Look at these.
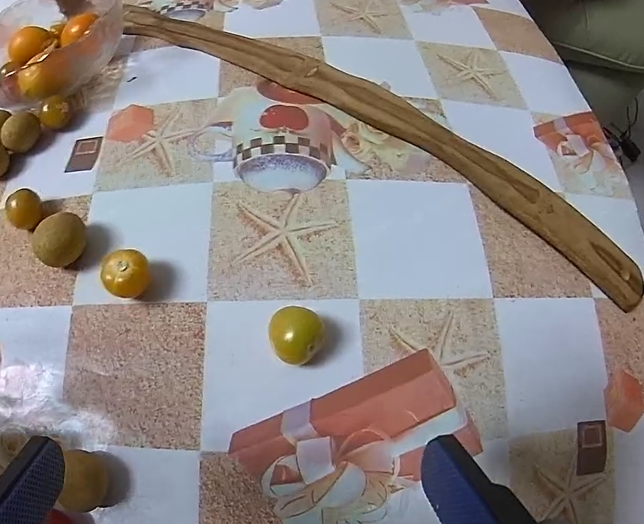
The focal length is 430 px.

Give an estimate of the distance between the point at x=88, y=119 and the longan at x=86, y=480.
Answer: about 208 mm
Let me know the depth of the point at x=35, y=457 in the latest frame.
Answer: about 75 mm
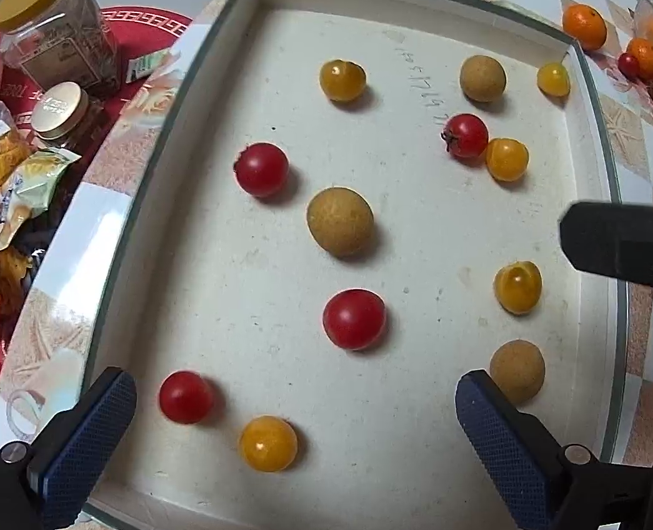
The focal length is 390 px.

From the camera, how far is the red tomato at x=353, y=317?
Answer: about 136 mm
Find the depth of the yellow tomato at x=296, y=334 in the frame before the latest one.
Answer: about 159 mm
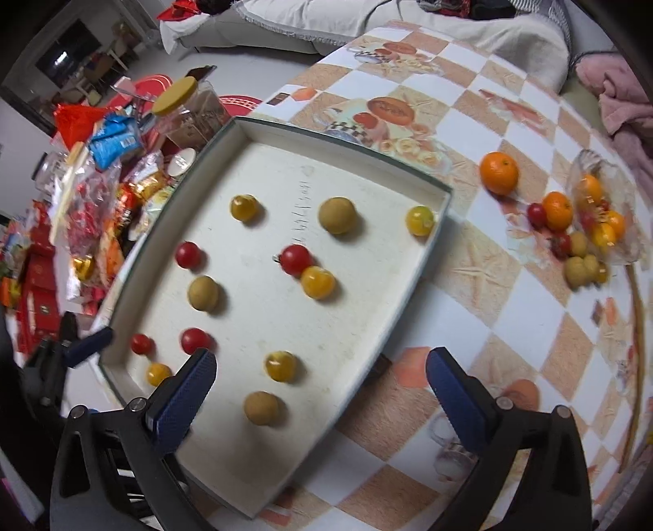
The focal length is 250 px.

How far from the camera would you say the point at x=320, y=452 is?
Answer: about 159 mm
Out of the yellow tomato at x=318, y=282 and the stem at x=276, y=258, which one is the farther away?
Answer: the stem
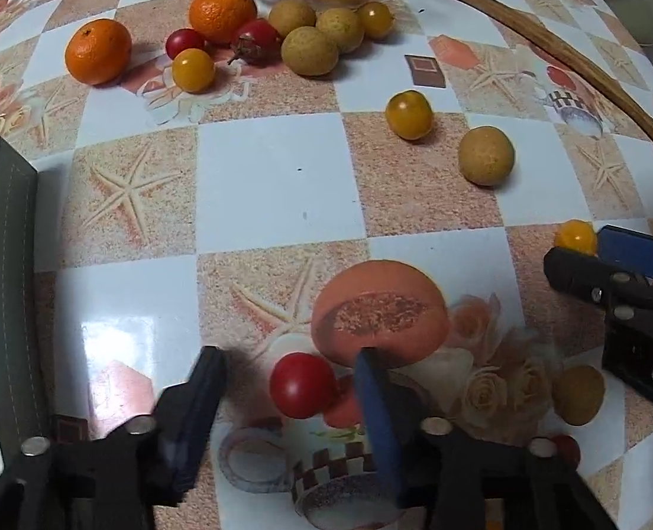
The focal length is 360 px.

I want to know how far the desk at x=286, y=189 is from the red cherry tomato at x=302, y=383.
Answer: about 78 mm
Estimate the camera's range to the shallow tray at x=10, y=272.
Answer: about 103 mm
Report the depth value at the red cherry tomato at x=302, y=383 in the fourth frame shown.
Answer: about 108 mm
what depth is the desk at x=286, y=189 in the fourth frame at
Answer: about 145 mm
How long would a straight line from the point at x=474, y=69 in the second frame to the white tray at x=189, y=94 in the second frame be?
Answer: about 143 mm
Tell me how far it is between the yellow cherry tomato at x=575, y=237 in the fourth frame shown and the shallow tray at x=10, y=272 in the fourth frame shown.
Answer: about 239 mm
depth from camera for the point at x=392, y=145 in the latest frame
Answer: about 157 mm
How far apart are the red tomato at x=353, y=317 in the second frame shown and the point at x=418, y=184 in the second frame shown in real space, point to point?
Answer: about 75 mm
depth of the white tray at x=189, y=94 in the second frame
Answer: about 154 mm
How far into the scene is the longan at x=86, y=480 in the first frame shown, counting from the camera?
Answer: about 127 mm
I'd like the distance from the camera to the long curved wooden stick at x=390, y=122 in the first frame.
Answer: about 220 mm
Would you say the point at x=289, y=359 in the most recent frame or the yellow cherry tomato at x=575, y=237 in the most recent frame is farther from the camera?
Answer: the yellow cherry tomato at x=575, y=237 in the most recent frame
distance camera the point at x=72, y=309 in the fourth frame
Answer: about 122 mm
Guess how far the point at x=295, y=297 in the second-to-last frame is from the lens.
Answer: about 183 mm
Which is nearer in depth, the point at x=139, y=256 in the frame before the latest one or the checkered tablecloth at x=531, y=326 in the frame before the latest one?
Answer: the checkered tablecloth at x=531, y=326 in the frame before the latest one
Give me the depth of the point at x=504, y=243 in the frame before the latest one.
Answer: about 167 mm
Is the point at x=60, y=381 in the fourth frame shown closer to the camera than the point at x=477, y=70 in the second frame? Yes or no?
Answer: yes
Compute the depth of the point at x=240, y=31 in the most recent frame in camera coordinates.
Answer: about 149 mm
